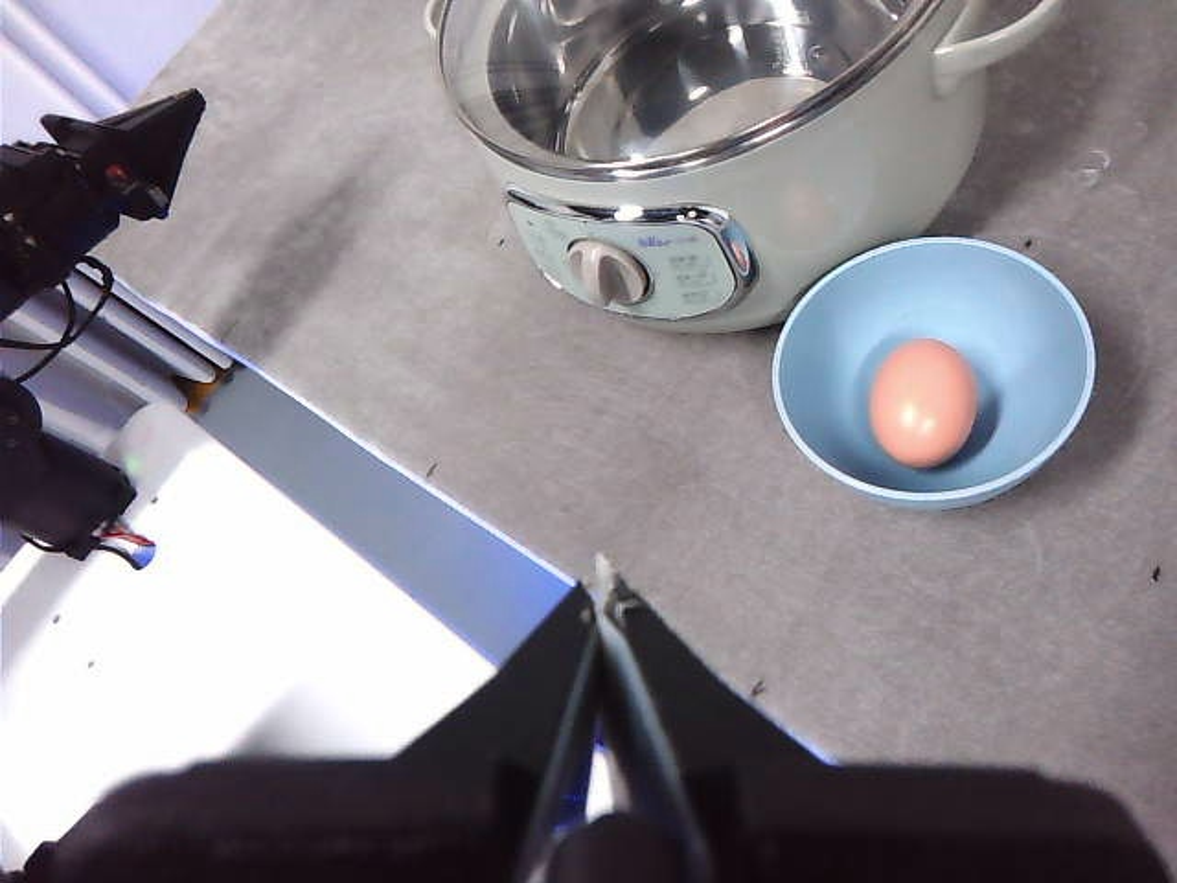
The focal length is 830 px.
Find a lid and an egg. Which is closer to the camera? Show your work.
Lid: at (598, 91), depth: about 45.0 cm
Egg: at (925, 385), depth: about 34.7 cm
Comparison: 34.7 < 45.0
Closer: egg
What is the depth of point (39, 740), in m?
0.49
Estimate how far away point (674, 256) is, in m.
0.35
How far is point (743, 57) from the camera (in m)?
0.46
